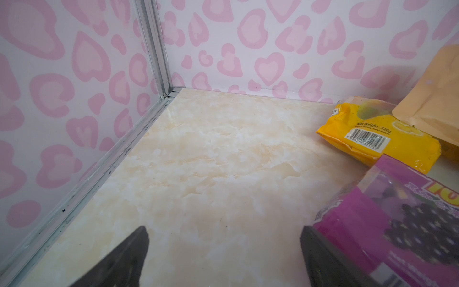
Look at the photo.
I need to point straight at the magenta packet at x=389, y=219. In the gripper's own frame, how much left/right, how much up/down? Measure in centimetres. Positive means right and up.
(13.7, -2.4)
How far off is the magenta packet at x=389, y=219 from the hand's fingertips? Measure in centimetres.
14.2
